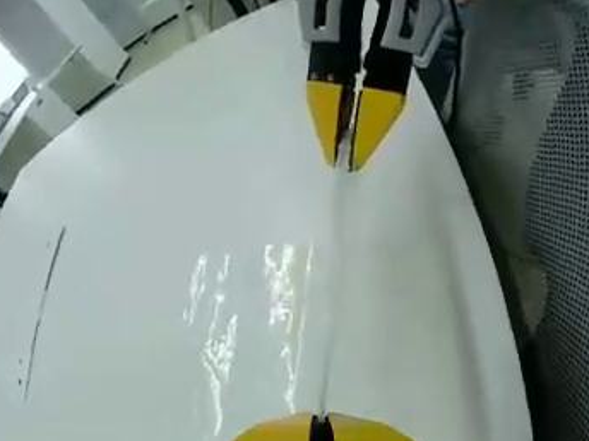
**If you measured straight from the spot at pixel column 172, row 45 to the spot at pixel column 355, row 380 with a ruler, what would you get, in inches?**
~164.5 inches

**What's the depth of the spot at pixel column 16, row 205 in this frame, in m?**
It's about 0.819 metres away.

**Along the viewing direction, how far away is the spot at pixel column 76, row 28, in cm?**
Approximately 338.7 centimetres.

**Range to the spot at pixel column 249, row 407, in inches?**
9.4 inches from the camera.

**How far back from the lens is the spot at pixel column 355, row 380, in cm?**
The camera is 21.9 centimetres from the spot at pixel column 355, row 380.

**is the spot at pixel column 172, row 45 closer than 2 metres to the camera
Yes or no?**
No.

